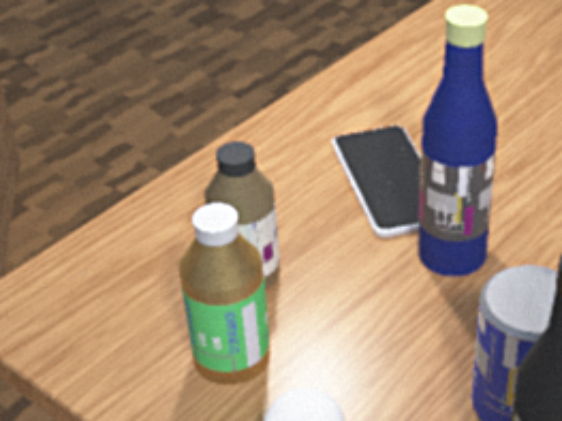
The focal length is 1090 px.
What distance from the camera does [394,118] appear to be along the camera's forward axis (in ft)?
3.590

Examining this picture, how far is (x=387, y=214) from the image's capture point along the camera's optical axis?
0.964m

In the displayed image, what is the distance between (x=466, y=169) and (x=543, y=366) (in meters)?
0.258

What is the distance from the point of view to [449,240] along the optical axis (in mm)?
883

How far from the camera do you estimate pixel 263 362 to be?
2.742 feet

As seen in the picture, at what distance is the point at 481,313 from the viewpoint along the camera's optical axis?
72.8 cm

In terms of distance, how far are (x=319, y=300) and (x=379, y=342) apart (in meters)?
0.069

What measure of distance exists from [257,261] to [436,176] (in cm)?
16.6

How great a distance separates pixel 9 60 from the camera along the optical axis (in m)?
2.391

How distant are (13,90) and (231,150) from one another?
154.3cm

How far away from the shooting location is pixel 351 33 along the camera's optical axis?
7.949 ft

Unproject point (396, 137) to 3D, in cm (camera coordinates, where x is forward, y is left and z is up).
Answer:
(105.4, -11.2, 7.1)

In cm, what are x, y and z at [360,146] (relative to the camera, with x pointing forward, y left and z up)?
(104.6, -7.6, 6.2)

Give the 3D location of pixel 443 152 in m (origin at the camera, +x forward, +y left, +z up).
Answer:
(0.832, -0.125, 0.045)

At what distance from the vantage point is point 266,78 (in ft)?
7.528

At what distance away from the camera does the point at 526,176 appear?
3.312 ft
